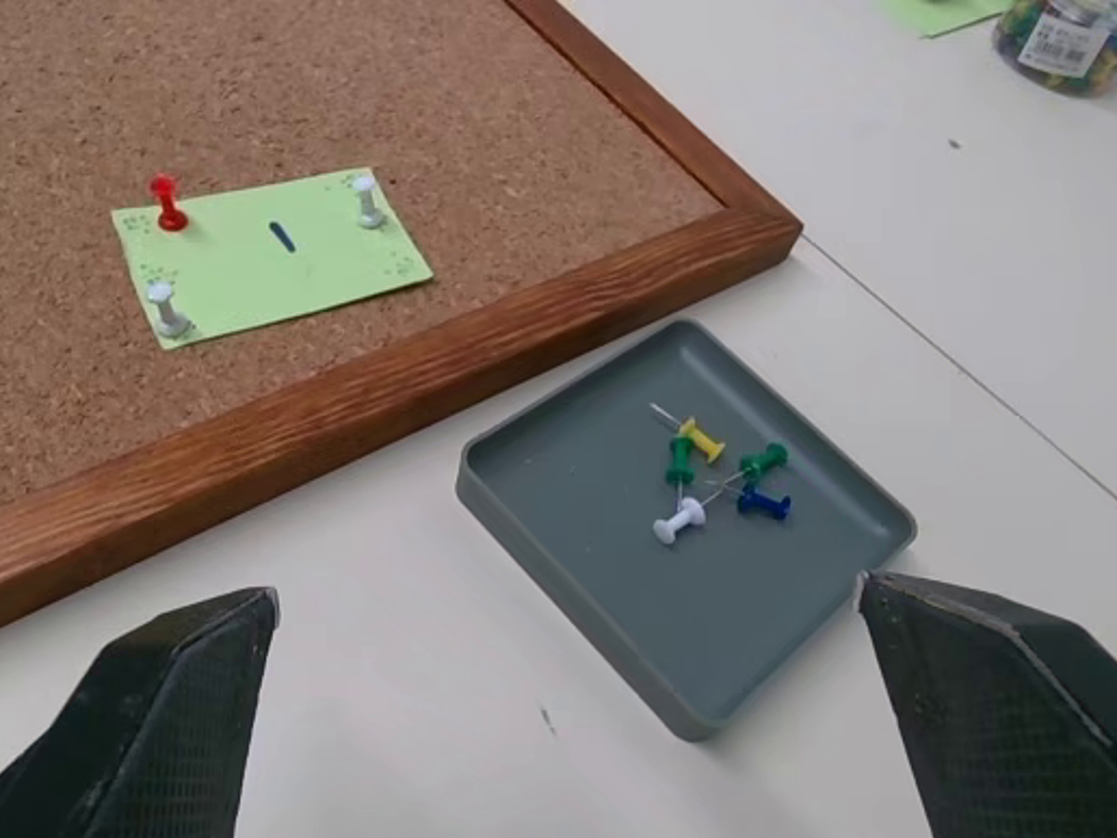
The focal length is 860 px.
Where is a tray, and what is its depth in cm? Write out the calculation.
Location: (555, 531)
Edge pixels: (560, 388), (808, 639)
Size in the image = sqrt((808 - 560)^2 + (639 - 388)^2) = 353 px
Physical size: about 8.9 cm
Distance = focal length * physical size / size in the image = 860 * 8.9 / 353 = 21.7 cm
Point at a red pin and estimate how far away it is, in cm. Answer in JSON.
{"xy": [167, 204], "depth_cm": 22.3}
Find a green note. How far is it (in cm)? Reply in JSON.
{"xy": [269, 254], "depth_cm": 22.9}
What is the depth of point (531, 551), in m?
0.202
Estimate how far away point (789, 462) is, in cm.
24.0
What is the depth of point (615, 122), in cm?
29.1
